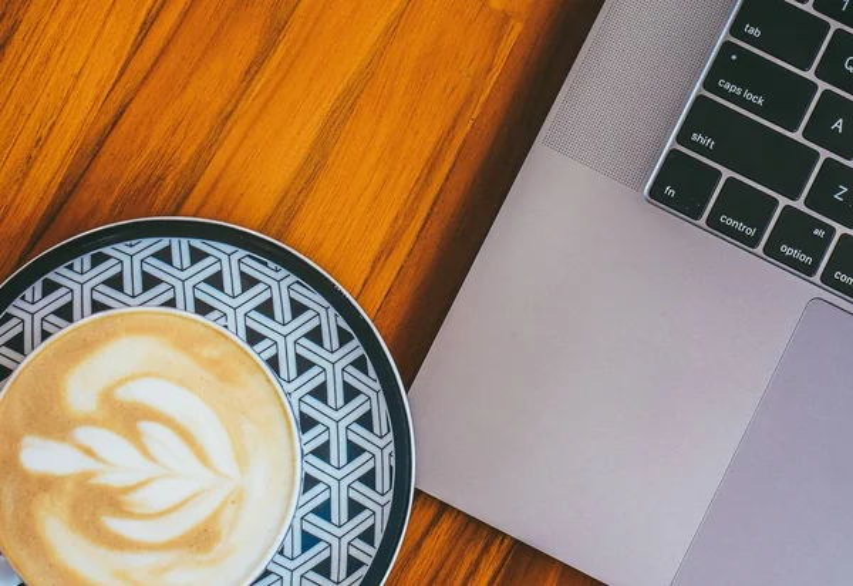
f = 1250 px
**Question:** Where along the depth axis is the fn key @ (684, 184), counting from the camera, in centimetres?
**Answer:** about 37.8 centimetres

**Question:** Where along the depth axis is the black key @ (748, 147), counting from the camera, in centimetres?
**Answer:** about 37.5 centimetres

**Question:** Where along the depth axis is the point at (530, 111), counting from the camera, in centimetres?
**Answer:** about 40.1 centimetres

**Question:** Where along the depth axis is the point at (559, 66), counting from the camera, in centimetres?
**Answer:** about 40.2 centimetres

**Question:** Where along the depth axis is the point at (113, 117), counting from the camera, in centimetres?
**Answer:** about 39.4 centimetres

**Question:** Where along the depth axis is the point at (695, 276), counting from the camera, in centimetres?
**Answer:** about 38.2 centimetres

